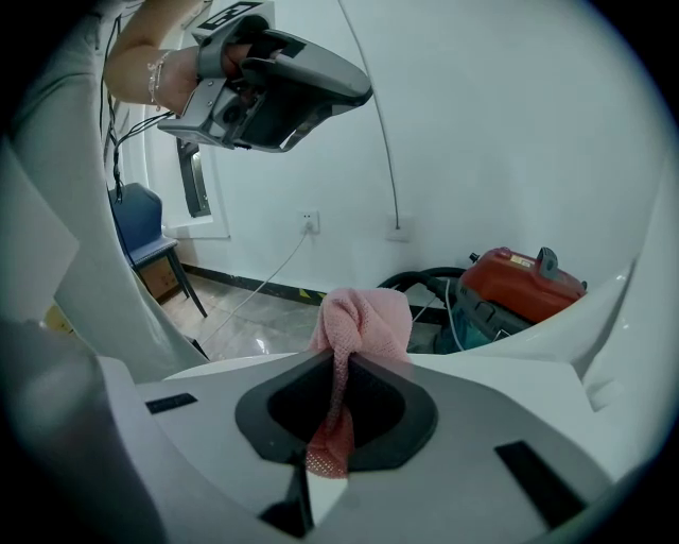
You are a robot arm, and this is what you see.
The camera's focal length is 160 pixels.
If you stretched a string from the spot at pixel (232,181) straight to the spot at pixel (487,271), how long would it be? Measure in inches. Around 40.3 inches
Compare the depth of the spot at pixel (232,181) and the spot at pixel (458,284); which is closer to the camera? The spot at pixel (458,284)
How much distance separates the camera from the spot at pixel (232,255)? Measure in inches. Around 33.9 inches
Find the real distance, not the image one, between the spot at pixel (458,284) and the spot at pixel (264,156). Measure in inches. Around 32.7 inches
